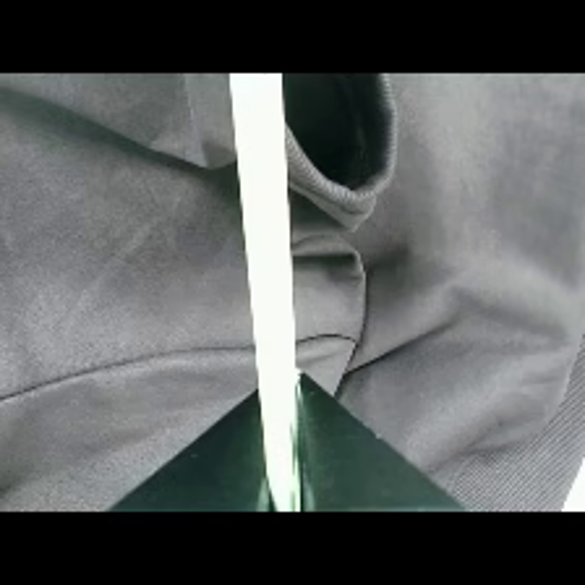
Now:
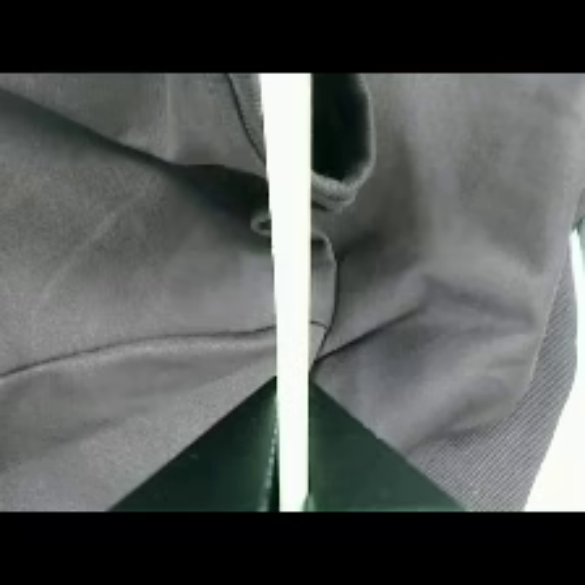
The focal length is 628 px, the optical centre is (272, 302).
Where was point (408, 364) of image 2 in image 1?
[438, 380]
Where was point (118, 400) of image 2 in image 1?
[149, 412]
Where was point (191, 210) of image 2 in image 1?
[223, 224]
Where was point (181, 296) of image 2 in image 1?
[212, 309]
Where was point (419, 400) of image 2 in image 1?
[448, 417]
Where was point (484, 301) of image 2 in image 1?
[516, 317]
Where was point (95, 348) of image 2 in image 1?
[127, 360]
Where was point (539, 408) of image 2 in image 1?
[571, 426]
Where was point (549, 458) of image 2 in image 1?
[581, 476]
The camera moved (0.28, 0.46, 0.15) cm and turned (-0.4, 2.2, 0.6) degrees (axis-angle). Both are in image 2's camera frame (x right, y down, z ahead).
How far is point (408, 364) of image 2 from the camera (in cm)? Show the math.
In image 1: (438, 380)
Lens distortion: small
Without the rotation = (438, 380) rotated by (0.4, -2.2, -0.6) degrees = (413, 373)
Parallax in y = 373 − 364 = 9 px, too small to triangulate
Depth ≈ 30.3 cm
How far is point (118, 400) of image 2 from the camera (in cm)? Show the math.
In image 1: (149, 412)
Lens distortion: small
Without the rotation = (149, 412) rotated by (0.4, -2.2, -0.6) degrees = (125, 410)
Parallax in y = 410 − 400 = 10 px
Pixels from centre = 410 − 302 = 108 px
Depth = (focal length × move down − pixels from centre × move ahead) / parallax = (628 × 0.46 − 108 × 0.15) / 10 = (288.88 − 16.2) / 10 = 272.68 / 10 = 27.3 cm
